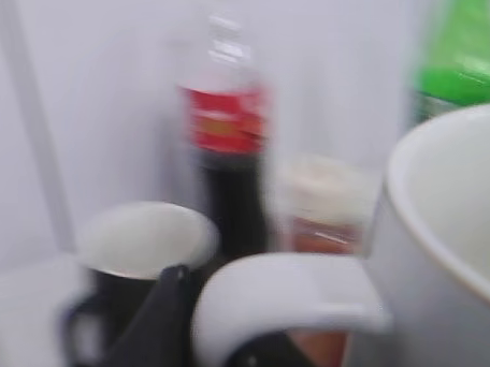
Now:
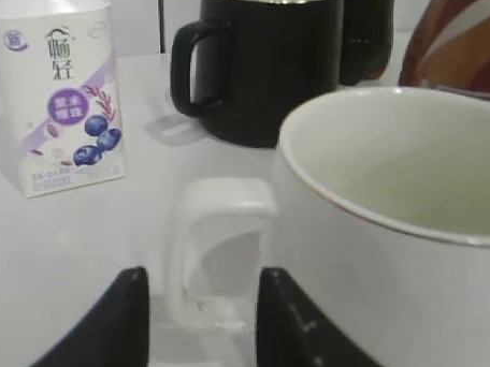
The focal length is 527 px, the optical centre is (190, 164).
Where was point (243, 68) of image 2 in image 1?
[127, 328]
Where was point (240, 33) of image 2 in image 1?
[119, 302]
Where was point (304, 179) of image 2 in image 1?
out of view
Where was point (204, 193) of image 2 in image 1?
out of view
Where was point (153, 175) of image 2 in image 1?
out of view
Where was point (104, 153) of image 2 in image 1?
out of view
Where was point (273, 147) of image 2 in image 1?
out of view
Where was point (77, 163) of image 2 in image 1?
out of view
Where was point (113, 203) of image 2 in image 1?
out of view
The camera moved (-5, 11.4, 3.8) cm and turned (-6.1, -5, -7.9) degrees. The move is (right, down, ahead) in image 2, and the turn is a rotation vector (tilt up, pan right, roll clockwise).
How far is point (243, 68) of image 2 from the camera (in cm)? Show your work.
In image 1: (127, 328)
Lens distortion: small
Corrected for the turn = (127, 328) rotated by (6.1, 5, 7.9) degrees = (157, 261)
Disparity in y = 261 − 68 = 193 px
Pixels from centre = 261 − 164 = 97 px
Depth = (focal length × move down − pixels from centre × move ahead) ÷ disparity = (527 × 11.4 − 97 × 3.8) ÷ 193 = (6007.8 − 368.6) ÷ 193 = 5639.2 ÷ 193 = 29.2 cm
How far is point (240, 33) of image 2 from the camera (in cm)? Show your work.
In image 1: (119, 302)
Lens distortion: small
Corrected for the turn = (119, 302) rotated by (6.1, 5, 7.9) degrees = (152, 235)
Disparity in y = 235 − 33 = 202 px
Pixels from centre = 235 − 164 = 71 px
Depth = (focal length × move down − pixels from centre × move ahead) ÷ disparity = (527 × 11.4 − 71 × 3.8) ÷ 202 = (6007.8 − 269.8) ÷ 202 = 5738 ÷ 202 = 28.4 cm
